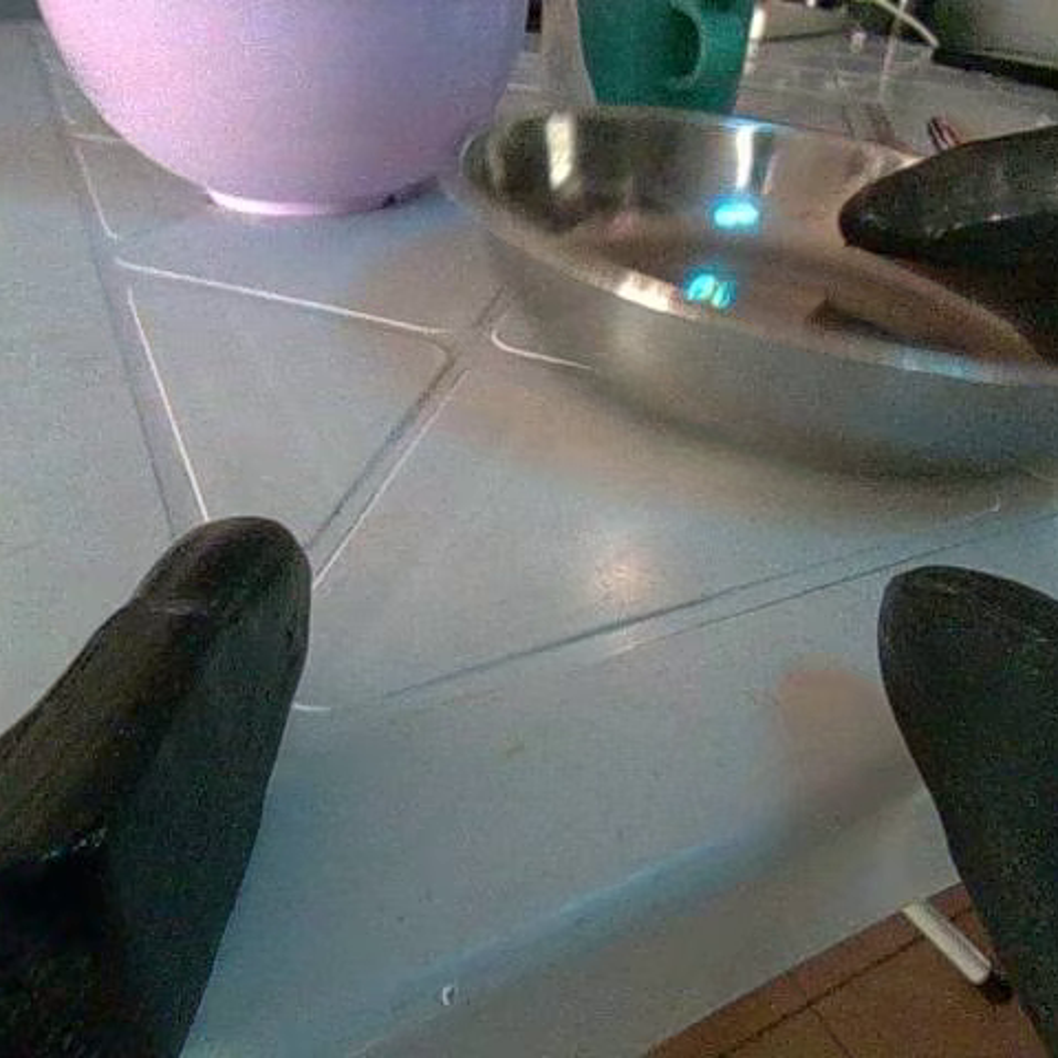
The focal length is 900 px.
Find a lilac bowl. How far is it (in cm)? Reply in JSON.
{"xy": [287, 104], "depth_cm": 22.3}
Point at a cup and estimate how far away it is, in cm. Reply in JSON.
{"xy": [649, 54], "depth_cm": 30.2}
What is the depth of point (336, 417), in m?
0.172
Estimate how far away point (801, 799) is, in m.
0.105
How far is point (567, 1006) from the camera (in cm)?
9.4
